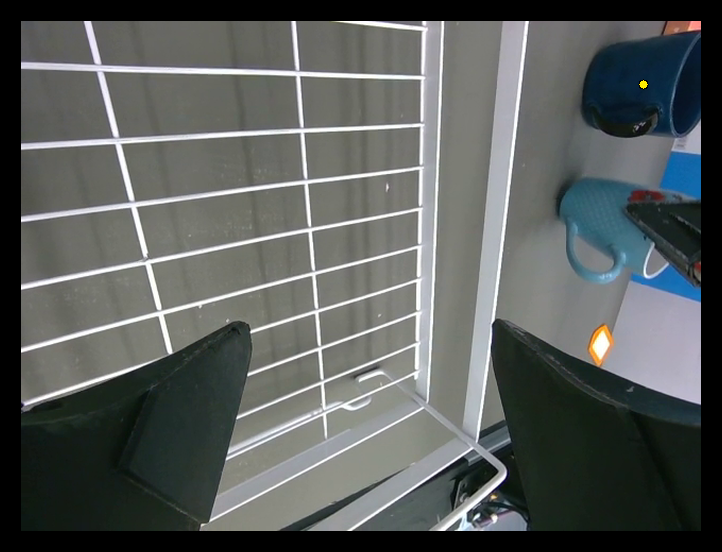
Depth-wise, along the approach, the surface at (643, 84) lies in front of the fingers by 11.5 inches.
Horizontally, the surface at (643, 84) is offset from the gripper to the right.
